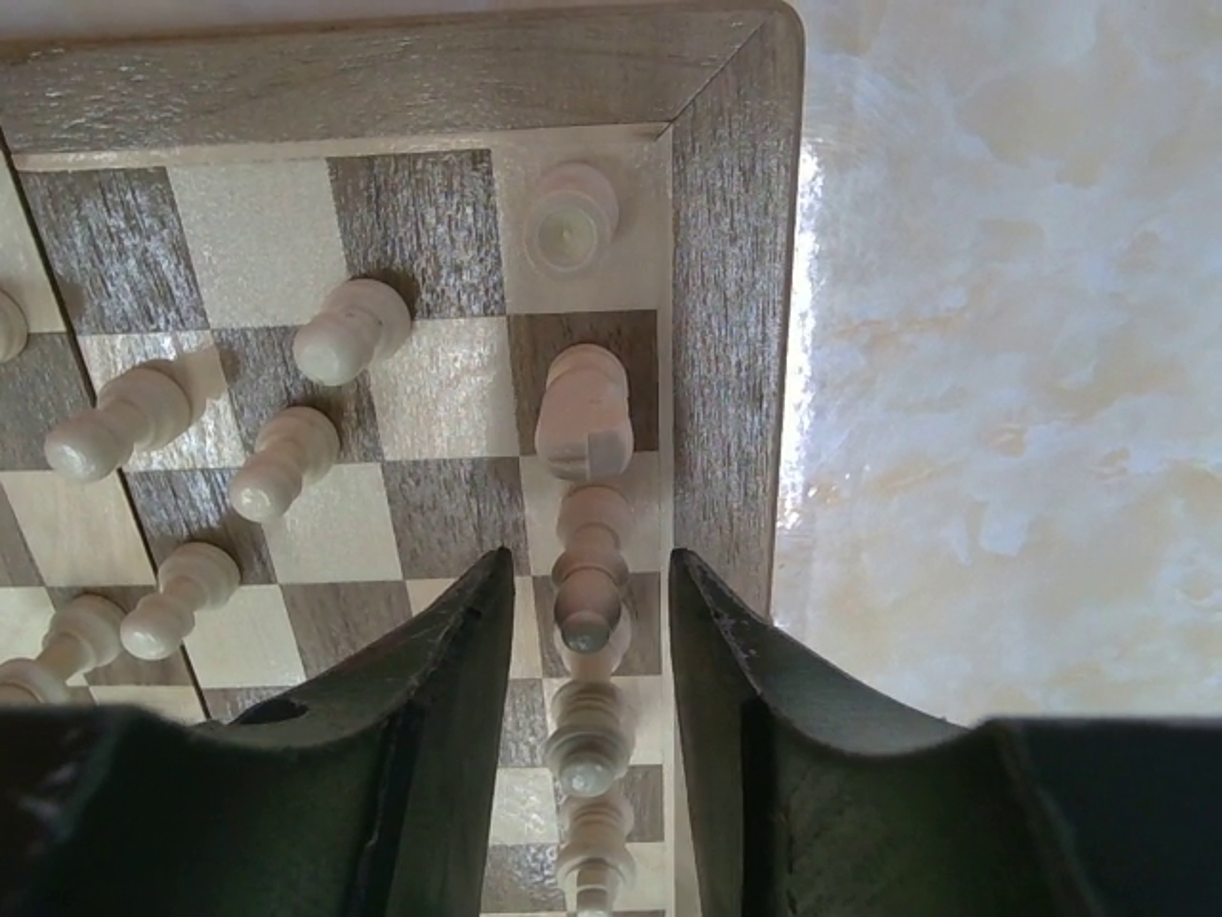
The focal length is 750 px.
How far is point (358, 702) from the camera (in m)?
0.076
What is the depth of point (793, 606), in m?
0.208
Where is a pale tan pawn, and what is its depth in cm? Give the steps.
Location: (197, 577)
Edges: (127, 649), (225, 552)
Apparent size = √((225 - 127)² + (649 - 552)²) = 138 px
Real size ≈ 2.8 cm
Distance = focal length · real size / apparent size = 750 · 2.8 / 138 = 15.2 cm
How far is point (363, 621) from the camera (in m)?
0.180
